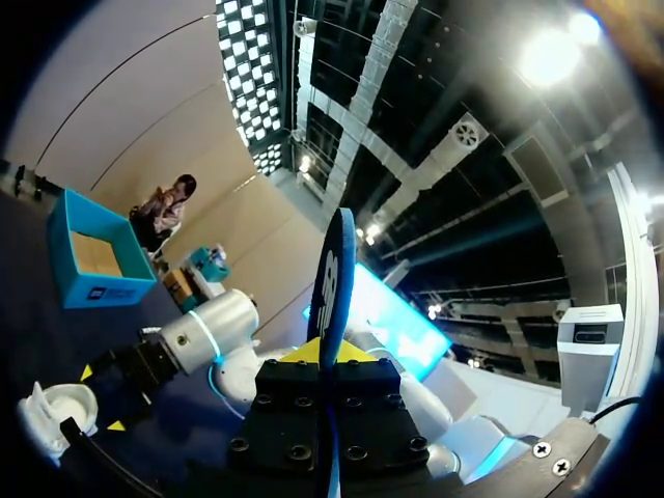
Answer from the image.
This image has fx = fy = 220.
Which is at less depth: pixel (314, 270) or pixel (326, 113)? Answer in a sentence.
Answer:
When pixel (314, 270) and pixel (326, 113) are compared by distance to the camera, the closer is pixel (314, 270).
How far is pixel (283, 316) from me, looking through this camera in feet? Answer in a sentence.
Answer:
Seen from the camera, pixel (283, 316) lies at a depth of 6.8 feet.
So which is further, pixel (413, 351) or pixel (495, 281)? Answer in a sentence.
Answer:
Checking pixel (413, 351) against pixel (495, 281), the farther from the camera turns out to be pixel (495, 281).
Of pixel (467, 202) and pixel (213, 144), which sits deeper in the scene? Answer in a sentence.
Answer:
Comparing how far pixel (467, 202) and pixel (213, 144) are from the camera, the farther is pixel (467, 202).
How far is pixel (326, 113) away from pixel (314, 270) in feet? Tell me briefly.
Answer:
Straight-line distance, pixel (326, 113) to pixel (314, 270): 18.2 feet.
